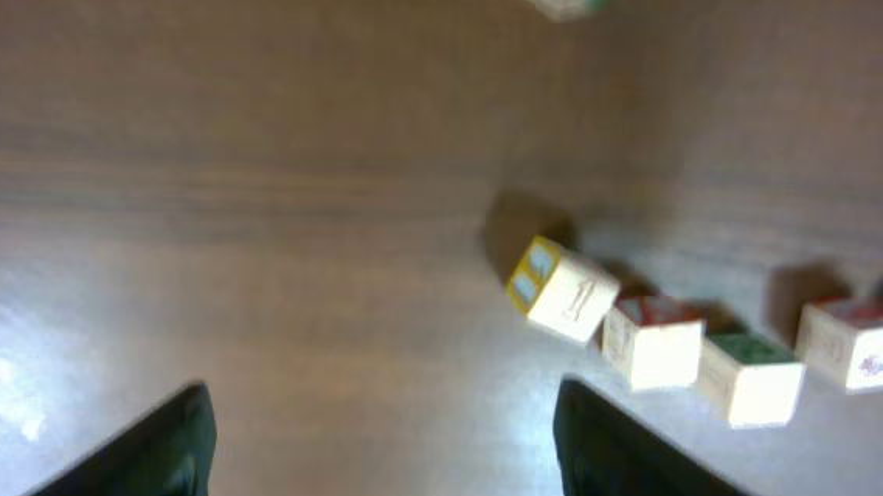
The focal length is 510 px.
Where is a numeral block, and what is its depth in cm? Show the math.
Location: (750, 380)
Edges: (743, 426), (756, 336)
Size in the image = sqrt((756 - 743)^2 + (426 - 336)^2) = 91 px
Actual size ≈ 4.4 cm
Depth = focal length * actual size / size in the image = 510 * 4.4 / 91 = 24.7 cm
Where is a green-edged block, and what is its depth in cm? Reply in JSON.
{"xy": [750, 349], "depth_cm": 24.1}
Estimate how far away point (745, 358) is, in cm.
23.4
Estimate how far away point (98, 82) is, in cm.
20.1
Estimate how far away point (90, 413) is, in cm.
24.7
